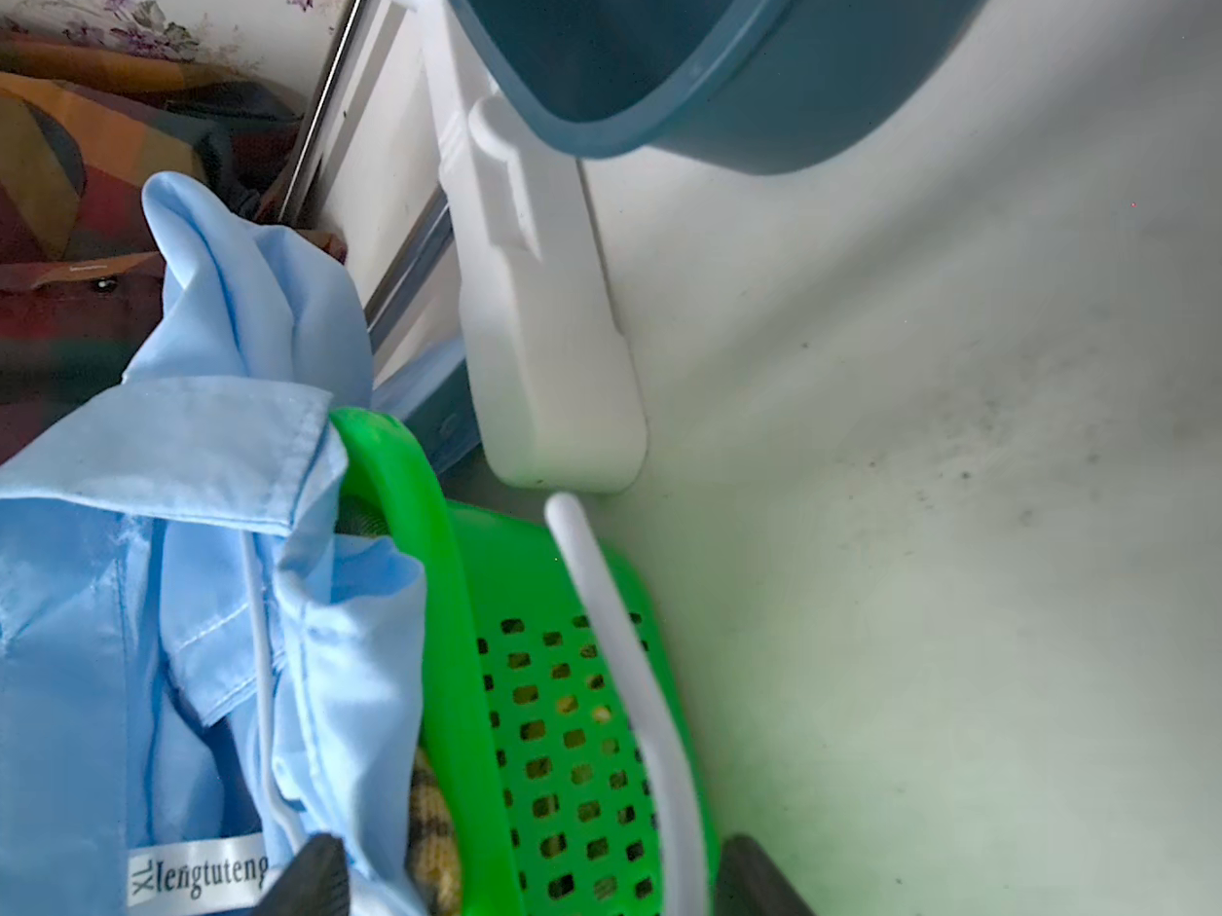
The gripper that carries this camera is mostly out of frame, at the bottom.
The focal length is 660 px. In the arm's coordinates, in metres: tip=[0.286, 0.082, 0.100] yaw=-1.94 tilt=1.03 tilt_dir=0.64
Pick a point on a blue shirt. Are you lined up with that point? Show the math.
Blue shirt: pixel (67, 627)
Where the gripper would land if lowered straight down: (873, 742)
Gap right in the picture ≈ -0.197 m
Gap up in the picture ≈ 0.010 m
Picture right, in the arm's axes = (cos(yaw), sin(yaw)) = (cos(-1.94), sin(-1.94)) = (-0.361, -0.933)
Picture up, in the arm's axes = (-sin(yaw), cos(yaw)) = (0.933, -0.361)
Move = gap right × picture right + gap up × picture up = -0.197 × (-0.361, -0.933) + 0.010 × (0.933, -0.361) = (0.080, 0.180) m
Target = tip + move = (0.286, 0.082) + (0.080, 0.180) = (0.366, 0.262) m
Distance to move = √(0.080² + 0.180²) = 0.197 m
Lined up (within 0.02 m)? 0.197 ≥ 0.02, so no
